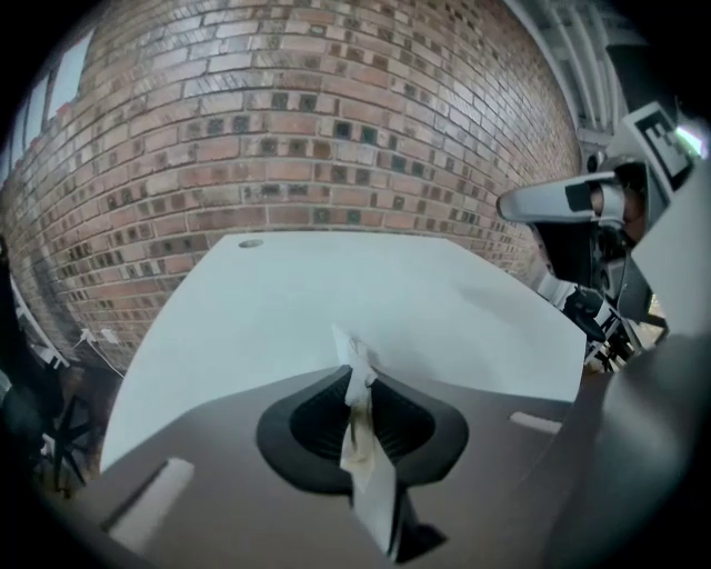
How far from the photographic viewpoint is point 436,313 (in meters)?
0.220

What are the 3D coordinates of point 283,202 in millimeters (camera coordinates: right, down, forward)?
(-193, -220, 410)

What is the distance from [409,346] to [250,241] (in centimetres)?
39.9

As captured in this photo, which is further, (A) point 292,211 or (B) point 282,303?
(A) point 292,211

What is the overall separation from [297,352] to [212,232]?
1.519 ft

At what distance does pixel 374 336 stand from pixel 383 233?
45.8cm

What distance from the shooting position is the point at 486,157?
0.509 meters

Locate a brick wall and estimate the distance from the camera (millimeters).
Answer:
(332, 133), 350 millimeters

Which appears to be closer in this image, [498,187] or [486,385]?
[486,385]

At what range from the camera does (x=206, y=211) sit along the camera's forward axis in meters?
0.341

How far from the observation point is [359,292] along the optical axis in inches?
9.46

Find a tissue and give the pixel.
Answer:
(372, 489)

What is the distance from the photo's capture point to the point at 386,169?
447mm

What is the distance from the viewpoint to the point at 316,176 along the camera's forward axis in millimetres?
400

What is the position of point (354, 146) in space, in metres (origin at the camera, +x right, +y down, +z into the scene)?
(0.000, -0.378, 0.384)

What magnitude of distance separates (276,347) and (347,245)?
0.307 m

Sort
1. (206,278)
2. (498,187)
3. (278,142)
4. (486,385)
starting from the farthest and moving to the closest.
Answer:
1. (498,187)
2. (278,142)
3. (206,278)
4. (486,385)

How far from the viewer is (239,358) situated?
12.9 cm

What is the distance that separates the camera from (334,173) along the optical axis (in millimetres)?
413
